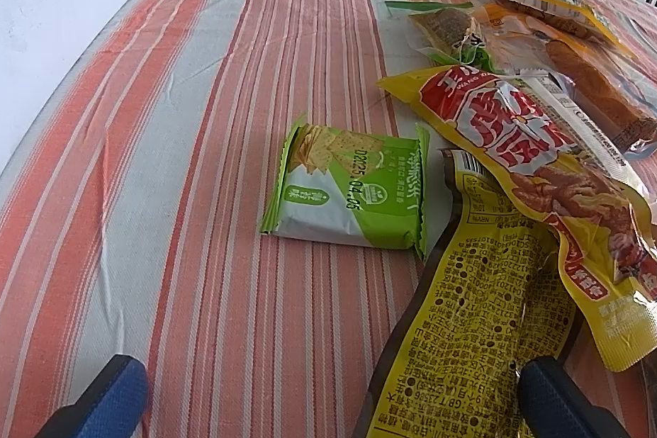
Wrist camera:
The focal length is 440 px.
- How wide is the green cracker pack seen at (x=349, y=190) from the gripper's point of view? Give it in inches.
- 2.0 inches
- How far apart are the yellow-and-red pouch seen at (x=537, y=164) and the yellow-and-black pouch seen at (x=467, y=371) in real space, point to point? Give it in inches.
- 3.1 inches
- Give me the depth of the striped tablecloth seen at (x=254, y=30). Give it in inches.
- 9.1 inches
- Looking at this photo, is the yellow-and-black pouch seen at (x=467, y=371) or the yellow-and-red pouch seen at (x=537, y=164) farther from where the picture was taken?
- The yellow-and-red pouch
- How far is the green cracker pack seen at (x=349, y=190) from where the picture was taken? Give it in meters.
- 0.147 meters
